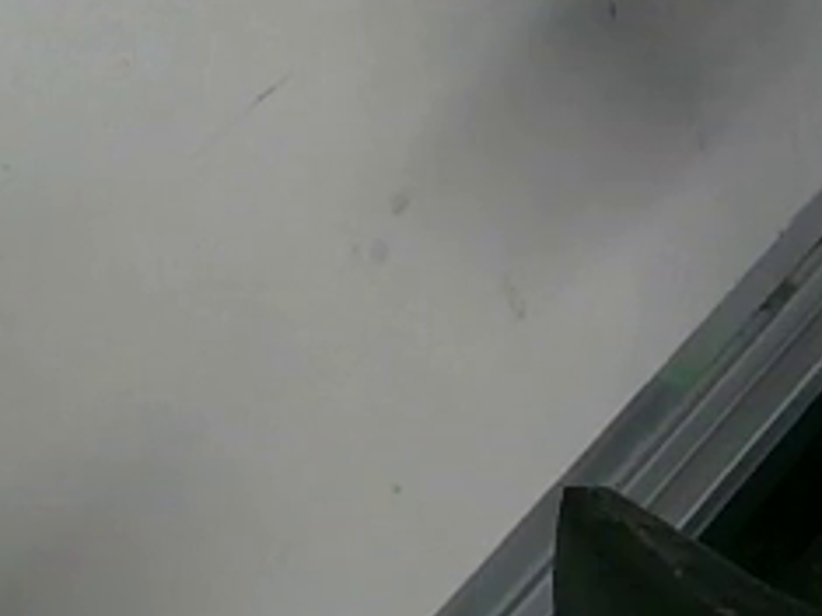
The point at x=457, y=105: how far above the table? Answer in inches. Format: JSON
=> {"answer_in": 0.0}
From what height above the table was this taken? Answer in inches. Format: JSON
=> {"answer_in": 12.4}
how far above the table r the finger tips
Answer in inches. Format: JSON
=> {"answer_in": 7.3}
